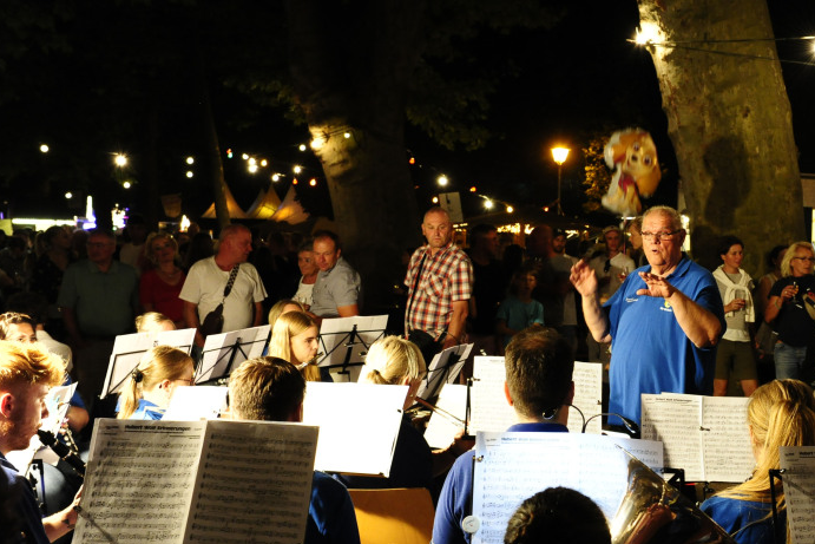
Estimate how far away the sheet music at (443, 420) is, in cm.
595.3
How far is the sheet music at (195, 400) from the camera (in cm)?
460.9
